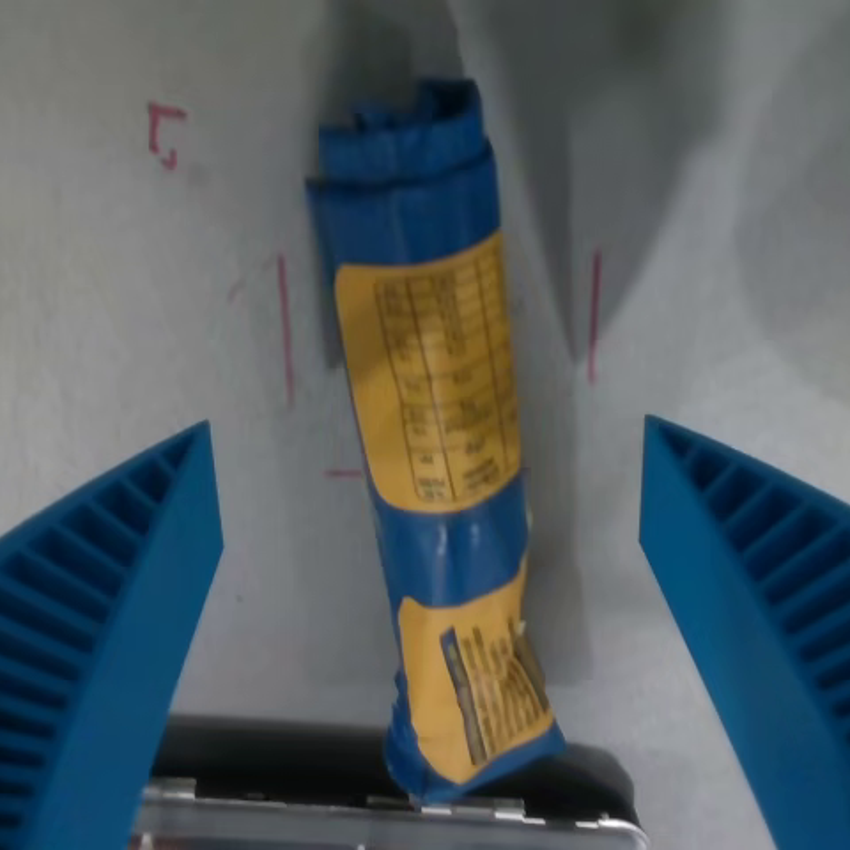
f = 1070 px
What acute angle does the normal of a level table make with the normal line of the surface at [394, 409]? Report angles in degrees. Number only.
31
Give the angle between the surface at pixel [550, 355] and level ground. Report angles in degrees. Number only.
0
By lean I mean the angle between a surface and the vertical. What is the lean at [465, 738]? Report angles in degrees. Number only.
84
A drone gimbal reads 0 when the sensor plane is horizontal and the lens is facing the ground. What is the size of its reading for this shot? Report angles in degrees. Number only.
24
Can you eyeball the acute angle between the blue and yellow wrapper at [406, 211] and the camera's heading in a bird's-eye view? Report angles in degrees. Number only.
7
